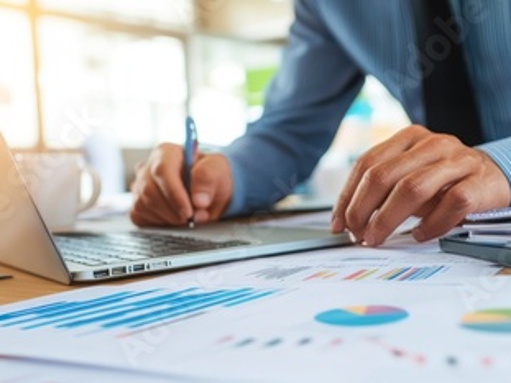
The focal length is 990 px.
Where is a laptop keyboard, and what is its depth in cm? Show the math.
Location: (132, 247)
Opposite edges: (59, 249), (248, 244)
Apparent span = sqrt((248 - 59)^2 + (249 - 244)^2) = 189 px
Real span ≈ 15.2 cm
Distance from the camera = focal length * real span / apparent span = 990 * 15.2 / 189 = 79.6 cm
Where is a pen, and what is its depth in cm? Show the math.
Location: (189, 161)
Opposite edges: (189, 117), (189, 227)
Apparent span = 227 - 117 = 110 px
Real span ≈ 10.7 cm
Distance from the camera = focal length * real span / apparent span = 990 * 10.7 / 110 = 96.3 cm
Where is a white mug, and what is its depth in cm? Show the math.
Location: (59, 186)
Opposite edges: (30, 153), (81, 211)
Apparent span = sqrt((81 - 30)^2 + (211 - 153)^2) = 77 px
Real span ≈ 7.4 cm
Distance from the camera = focal length * real span / apparent span = 990 * 7.4 / 77 = 95.1 cm
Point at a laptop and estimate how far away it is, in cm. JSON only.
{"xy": [9, 201], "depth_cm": 69.7}
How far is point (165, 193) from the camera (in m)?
0.951
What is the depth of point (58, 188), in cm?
94.5
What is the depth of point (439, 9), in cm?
99.4
